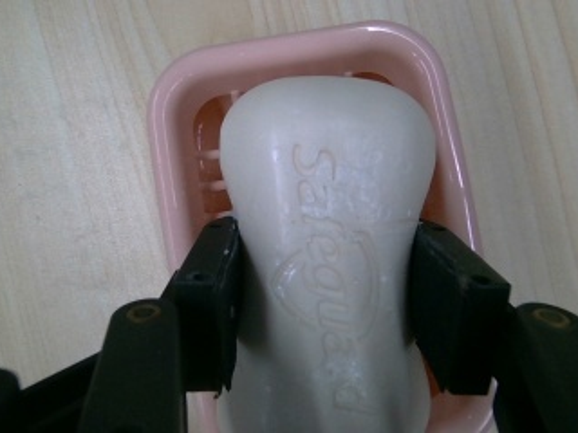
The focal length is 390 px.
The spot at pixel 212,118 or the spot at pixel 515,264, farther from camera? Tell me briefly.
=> I'd go with the spot at pixel 515,264.
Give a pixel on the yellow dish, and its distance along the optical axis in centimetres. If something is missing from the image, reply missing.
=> missing
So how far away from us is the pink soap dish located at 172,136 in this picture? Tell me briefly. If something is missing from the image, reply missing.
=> Depth: 10.6 centimeters.
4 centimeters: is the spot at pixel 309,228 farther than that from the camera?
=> Yes
